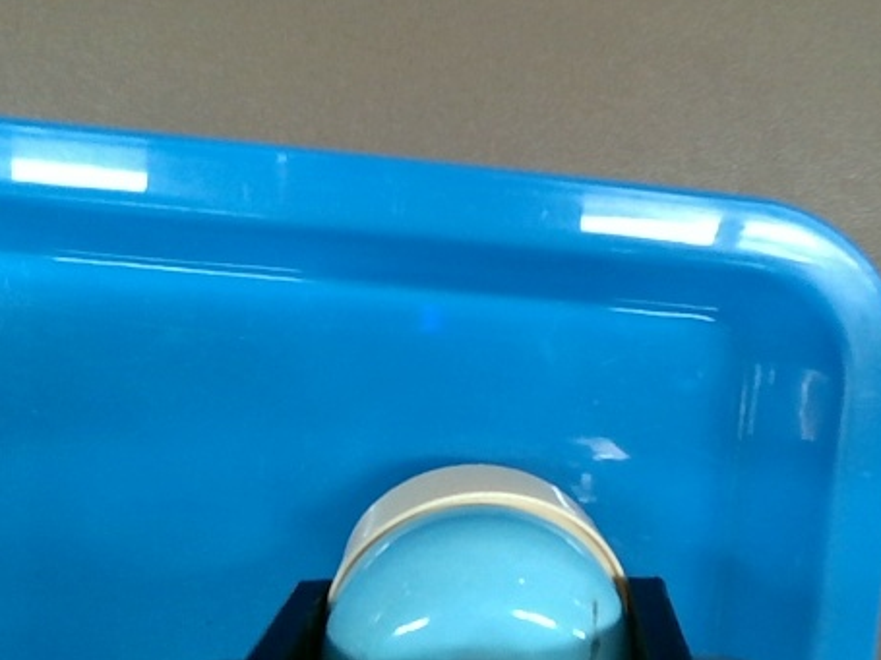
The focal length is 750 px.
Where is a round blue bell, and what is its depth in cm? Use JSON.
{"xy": [479, 631], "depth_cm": 12.3}
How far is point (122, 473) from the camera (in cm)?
16.7
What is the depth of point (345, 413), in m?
0.171
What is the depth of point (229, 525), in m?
0.170
